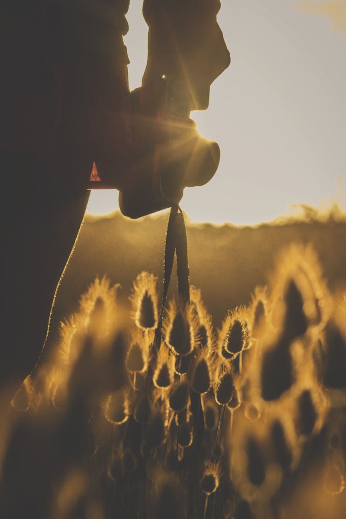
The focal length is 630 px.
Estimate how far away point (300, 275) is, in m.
0.658
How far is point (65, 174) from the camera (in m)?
0.438
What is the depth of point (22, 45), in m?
0.415
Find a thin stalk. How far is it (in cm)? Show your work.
Pixel: (219, 431)
Endpoints: (215, 460), (223, 403)
Apparent span = √((223 − 215)² + (460 − 403)²) = 58 px
Physical span ≈ 5.6 cm
Depth = focal length × physical span ÷ apparent span = 630 × 5.6 ÷ 58 = 60.8 cm
